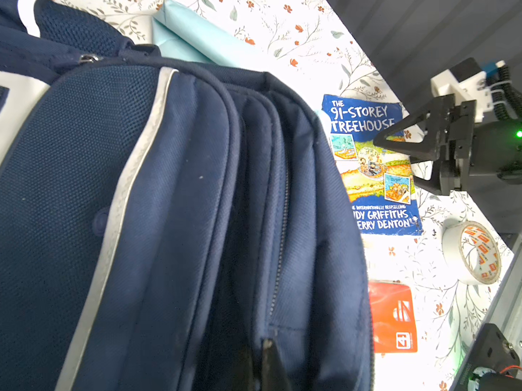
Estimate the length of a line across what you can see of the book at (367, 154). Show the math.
Physical size ≈ 19.0 cm
Edge pixels: (359, 99), (381, 234)
Apparent size = √((381 − 359)² + (234 − 99)²) = 137 px
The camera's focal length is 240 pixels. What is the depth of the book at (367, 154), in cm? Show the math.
Distance from the camera = focal length × physical size / apparent size = 240 × 19.0 / 137 = 33.3 cm
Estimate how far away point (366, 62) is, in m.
0.446
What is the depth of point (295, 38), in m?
0.401
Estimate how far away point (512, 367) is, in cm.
35.0
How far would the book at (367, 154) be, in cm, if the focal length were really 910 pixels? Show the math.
Distance from the camera = focal length × physical size / apparent size = 910 × 19.0 / 137 = 126.2 cm
